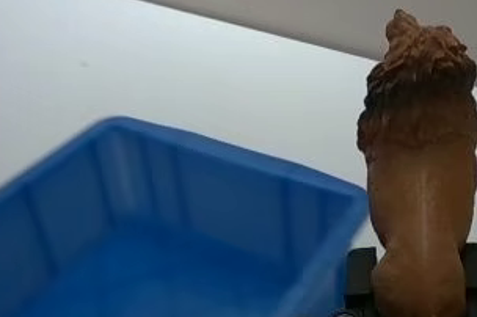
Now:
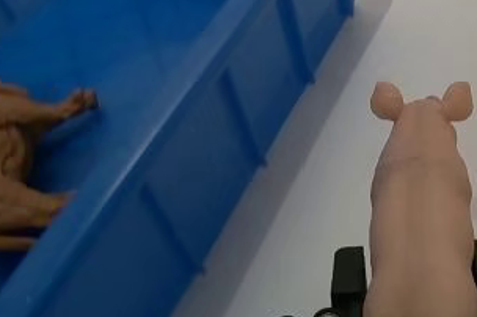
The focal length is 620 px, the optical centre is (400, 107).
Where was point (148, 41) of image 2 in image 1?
[169, 311]
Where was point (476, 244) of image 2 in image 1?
on the gripper
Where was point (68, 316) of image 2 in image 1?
out of view
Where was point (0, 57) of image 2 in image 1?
[39, 311]
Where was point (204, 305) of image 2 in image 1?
out of view
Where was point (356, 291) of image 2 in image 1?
on the gripper
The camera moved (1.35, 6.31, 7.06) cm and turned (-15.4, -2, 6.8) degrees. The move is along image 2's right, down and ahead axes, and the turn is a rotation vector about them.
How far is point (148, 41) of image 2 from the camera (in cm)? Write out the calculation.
Same point in image 1: (169, 311)
Lens distortion: small
Corrected for the turn = (169, 311) rotated by (15.4, 2, -6.8) degrees = (219, 159)
Parallax in y = 159 - 41 = 118 px
Pixels from centre = 159 - 107 = 52 px
Depth = (focal length * move down - pixels from centre * move ahead) / parallax = (620 * 6.31 - 52 * 7.06) / 118 = (3912.2 - 367.12) / 118 = 3545.08 / 118 = 30.0 cm
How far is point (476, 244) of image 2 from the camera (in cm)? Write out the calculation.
Same point in image 1: it moves with the camera, so can't triangulate
Estimated depth: about 16.1 cm
